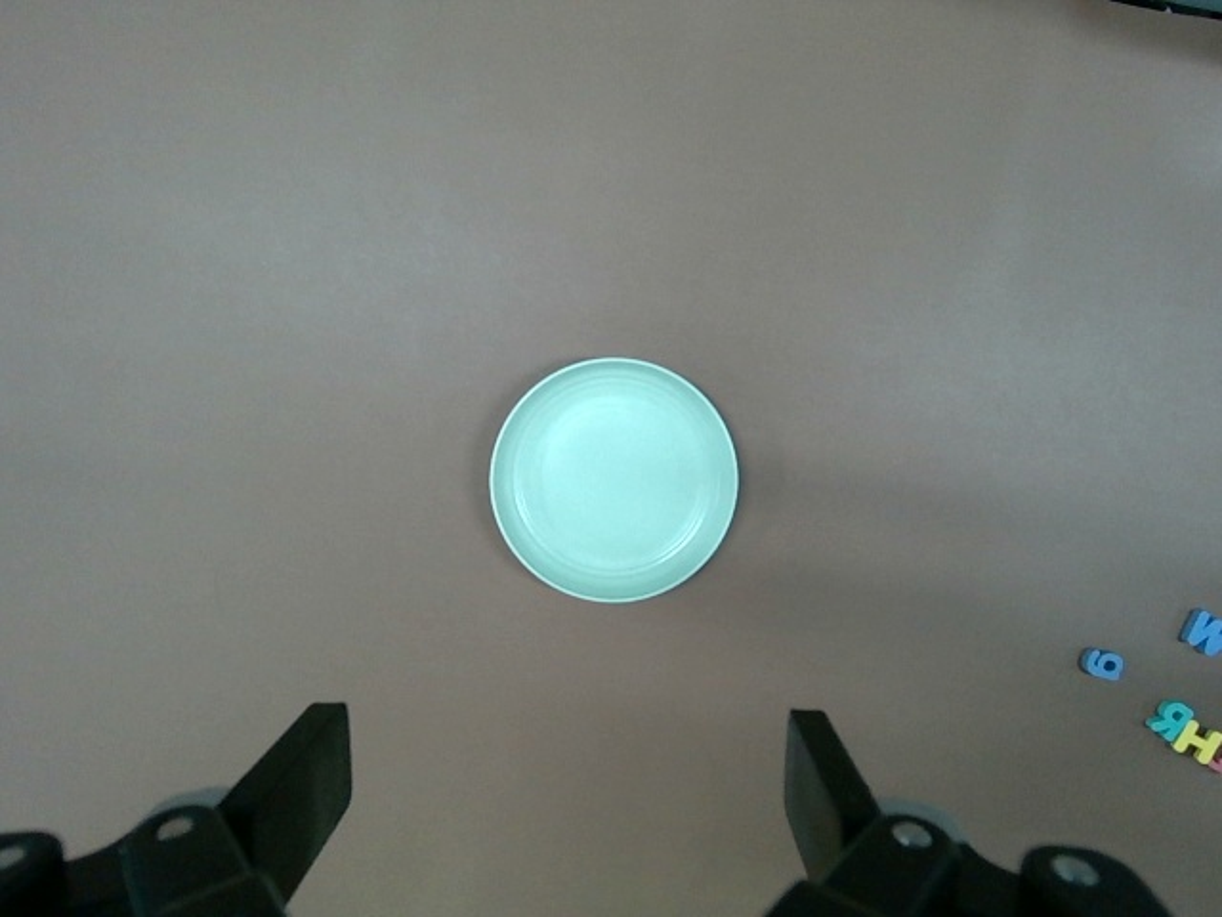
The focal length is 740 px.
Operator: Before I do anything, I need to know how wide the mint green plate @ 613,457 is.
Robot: 7.9 in
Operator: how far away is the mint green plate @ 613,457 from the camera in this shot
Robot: 24.3 in
